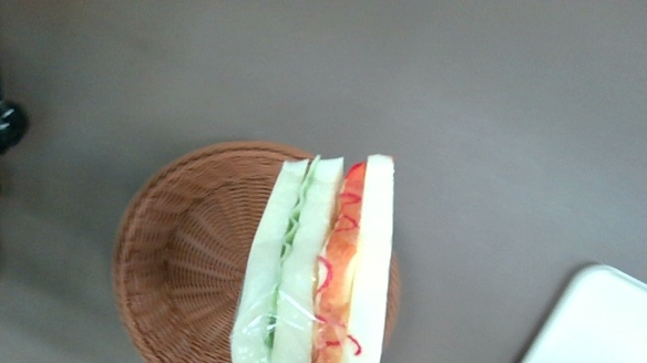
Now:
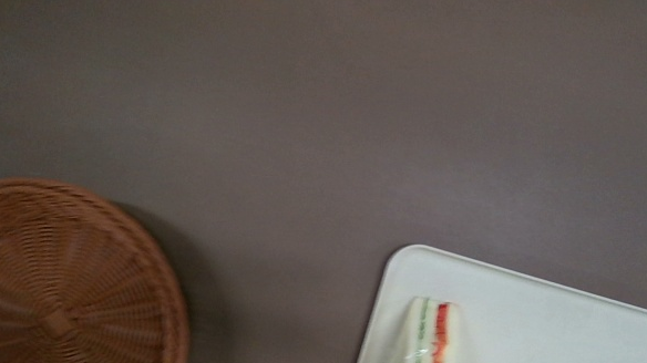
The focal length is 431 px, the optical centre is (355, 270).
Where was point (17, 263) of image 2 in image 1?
[231, 219]
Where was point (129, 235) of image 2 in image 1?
hidden
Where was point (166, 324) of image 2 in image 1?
hidden
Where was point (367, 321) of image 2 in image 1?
[539, 326]
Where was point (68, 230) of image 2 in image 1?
hidden
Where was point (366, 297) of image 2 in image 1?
[544, 304]
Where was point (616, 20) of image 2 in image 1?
out of view
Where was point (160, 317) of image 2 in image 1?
hidden
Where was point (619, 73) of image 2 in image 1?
out of view
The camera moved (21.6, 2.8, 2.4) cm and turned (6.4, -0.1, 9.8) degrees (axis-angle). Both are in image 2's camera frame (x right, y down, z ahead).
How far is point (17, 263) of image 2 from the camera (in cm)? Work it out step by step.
Match in image 1: (231, 219)
Lens distortion: small
Corrected for the turn = (231, 219) rotated by (-6.4, 0.1, -9.8) degrees = (230, 289)
Parallax in x = 230 - 17 = 213 px
Pixels from centre = 230 - 355 = -125 px
Depth = (focal length * move right - pixels from centre * move ahead) / parallax = (431 * 21.6 - (-125) * 2.4) / 213 = (9309.6 - (-300)) / 213 = 9609.6 / 213 = 45.1 cm
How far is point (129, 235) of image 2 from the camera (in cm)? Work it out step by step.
Match in image 1: hidden, so can't triangulate
Depth by eye ~ 40.6 cm
